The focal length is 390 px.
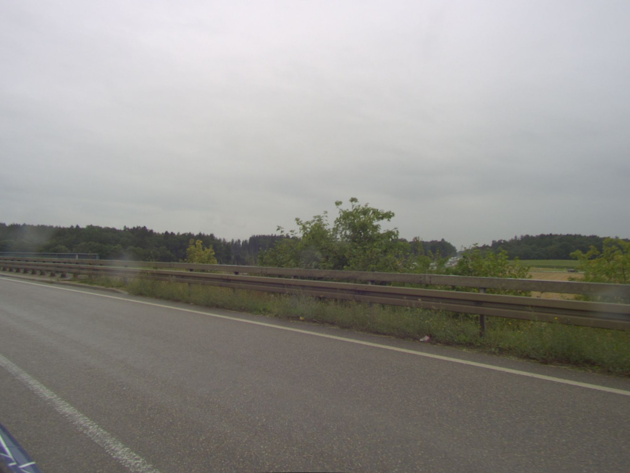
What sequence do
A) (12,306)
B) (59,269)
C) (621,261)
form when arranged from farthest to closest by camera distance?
(59,269)
(12,306)
(621,261)

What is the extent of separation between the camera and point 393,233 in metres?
12.7

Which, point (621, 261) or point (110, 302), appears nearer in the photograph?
point (621, 261)

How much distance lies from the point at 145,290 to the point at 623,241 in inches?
449

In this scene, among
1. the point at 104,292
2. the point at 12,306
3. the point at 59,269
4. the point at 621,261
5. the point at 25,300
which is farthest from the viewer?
the point at 59,269

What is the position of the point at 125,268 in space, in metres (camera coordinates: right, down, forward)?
(-6.62, 1.07, 13.56)

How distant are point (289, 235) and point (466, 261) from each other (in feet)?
18.2

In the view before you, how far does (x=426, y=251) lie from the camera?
10009 mm

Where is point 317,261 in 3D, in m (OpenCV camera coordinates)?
(0.07, 0.83, 13.35)

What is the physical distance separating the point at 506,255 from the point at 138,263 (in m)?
10.9

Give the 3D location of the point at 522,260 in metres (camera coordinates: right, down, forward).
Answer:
(4.64, 0.51, 8.89)

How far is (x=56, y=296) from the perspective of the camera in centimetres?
1168

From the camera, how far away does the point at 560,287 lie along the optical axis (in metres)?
5.31

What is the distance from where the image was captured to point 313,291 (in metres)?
7.77

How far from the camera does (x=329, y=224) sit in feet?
42.3

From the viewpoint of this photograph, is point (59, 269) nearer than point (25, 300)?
No

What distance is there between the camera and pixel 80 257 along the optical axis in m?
18.1

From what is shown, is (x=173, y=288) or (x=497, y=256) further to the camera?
(x=173, y=288)

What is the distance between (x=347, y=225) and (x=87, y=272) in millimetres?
10300

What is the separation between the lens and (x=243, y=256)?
1373 centimetres

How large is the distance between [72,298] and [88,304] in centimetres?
156

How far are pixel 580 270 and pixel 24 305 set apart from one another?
43.2 ft

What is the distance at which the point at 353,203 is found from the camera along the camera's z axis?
12.5m
